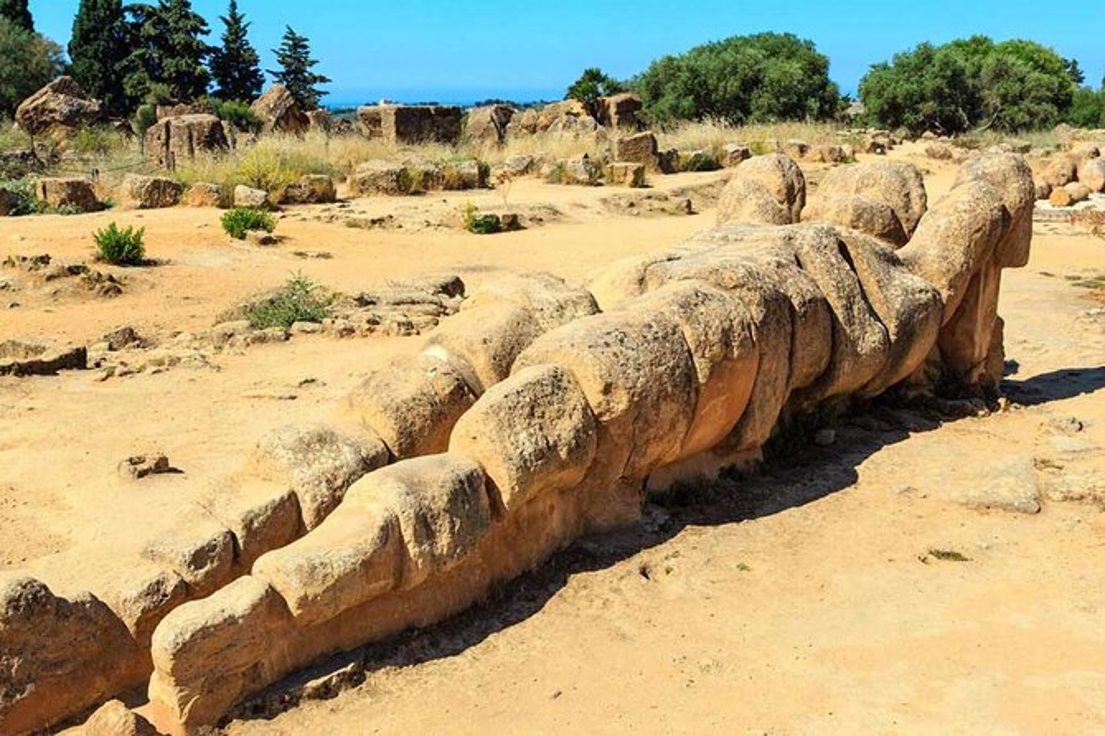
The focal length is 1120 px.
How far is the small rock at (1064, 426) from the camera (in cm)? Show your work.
Opposite edges: (1048, 425), (1084, 425)
True span ~ 26.3 cm
Span in pixels = 1084 - 1048 = 36 px
Depth = focal length * true span / span in pixels = 1120 * 26.3 / 36 = 818.2 cm
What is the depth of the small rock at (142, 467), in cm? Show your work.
Opposite edges: (118, 470), (169, 461)
True span ~ 33.5 cm
Span in pixels = sqrt((169 - 118)**2 + (470 - 461)**2) = 52 px
Depth = focal length * true span / span in pixels = 1120 * 33.5 / 52 = 721.5 cm
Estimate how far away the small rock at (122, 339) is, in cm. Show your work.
Opposite edges: (103, 342), (138, 332)
True span ~ 35.4 cm
Span in pixels = sqrt((138 - 103)**2 + (342 - 332)**2) = 36 px
Depth = focal length * true span / span in pixels = 1120 * 35.4 / 36 = 1101.3 cm
